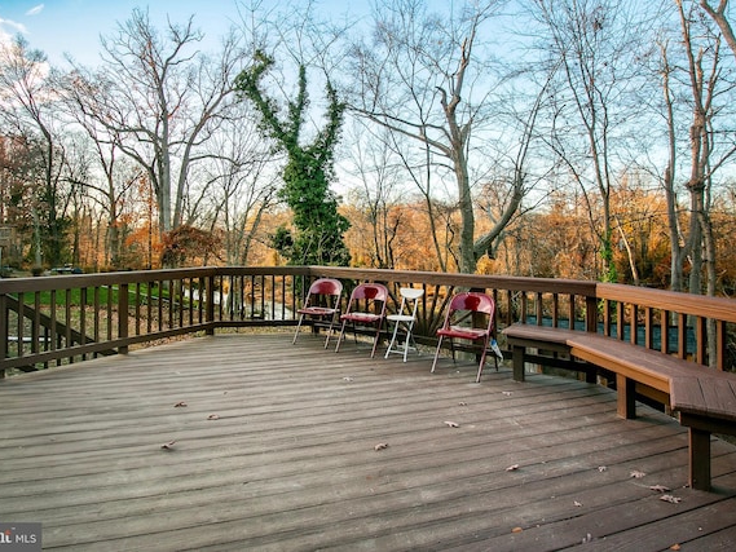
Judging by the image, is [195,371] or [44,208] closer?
[195,371]

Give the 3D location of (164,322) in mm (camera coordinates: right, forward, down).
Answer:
(-5687, 12952, 1305)

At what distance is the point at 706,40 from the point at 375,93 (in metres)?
7.15

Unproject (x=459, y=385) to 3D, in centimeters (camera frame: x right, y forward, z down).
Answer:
(79, 400, 95)

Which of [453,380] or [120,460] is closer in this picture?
[120,460]

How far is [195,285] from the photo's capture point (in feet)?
59.5

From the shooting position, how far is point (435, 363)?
4.49 m

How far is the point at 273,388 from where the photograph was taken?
3852 mm

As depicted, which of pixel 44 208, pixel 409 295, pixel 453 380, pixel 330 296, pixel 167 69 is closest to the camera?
pixel 453 380

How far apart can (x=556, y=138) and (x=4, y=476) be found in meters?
11.3

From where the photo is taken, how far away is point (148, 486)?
2.14 meters

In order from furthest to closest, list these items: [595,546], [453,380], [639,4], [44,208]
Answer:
[44,208] > [639,4] > [453,380] > [595,546]

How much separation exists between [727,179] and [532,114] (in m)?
4.69

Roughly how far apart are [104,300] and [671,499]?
17.1m

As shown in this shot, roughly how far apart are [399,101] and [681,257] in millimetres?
7893

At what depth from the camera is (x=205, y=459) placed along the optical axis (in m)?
2.45

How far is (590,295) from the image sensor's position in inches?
159

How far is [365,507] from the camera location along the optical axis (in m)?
1.98

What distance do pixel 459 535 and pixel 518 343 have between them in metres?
2.43

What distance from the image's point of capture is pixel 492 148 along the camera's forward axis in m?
11.2

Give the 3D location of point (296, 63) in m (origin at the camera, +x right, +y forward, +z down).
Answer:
(-1.79, 11.62, -5.32)

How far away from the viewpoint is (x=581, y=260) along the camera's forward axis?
1559cm
